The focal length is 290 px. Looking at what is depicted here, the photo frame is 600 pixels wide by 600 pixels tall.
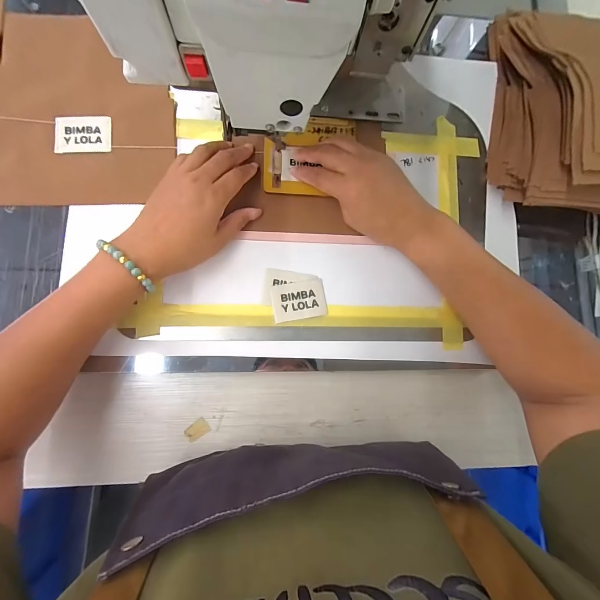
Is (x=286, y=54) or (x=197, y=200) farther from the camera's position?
(x=197, y=200)

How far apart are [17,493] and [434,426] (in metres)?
0.399

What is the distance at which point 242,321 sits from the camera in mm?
321

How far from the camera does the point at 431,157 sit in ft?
1.175

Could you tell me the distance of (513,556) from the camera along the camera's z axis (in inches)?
6.66

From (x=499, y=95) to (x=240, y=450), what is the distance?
49.1 centimetres

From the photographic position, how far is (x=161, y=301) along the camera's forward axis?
30.9cm

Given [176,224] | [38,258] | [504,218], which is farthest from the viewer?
[504,218]

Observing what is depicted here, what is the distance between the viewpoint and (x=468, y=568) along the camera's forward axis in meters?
0.168

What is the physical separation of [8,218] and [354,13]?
0.368m

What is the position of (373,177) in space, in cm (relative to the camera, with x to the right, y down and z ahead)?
(7.1, -11.8, 28.4)

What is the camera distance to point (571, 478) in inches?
8.50

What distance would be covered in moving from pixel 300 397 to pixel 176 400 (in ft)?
0.447

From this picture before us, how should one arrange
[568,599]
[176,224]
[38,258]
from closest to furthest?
1. [568,599]
2. [176,224]
3. [38,258]

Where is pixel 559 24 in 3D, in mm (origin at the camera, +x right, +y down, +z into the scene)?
(360, -381, 407)

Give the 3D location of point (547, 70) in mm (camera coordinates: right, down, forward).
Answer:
(268, -248, 318)

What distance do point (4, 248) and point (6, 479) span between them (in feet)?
0.718

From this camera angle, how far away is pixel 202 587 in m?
0.159

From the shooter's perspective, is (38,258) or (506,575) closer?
(506,575)

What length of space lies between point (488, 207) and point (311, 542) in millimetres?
388

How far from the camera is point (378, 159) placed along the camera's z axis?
0.294 metres

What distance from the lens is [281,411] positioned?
33.1cm
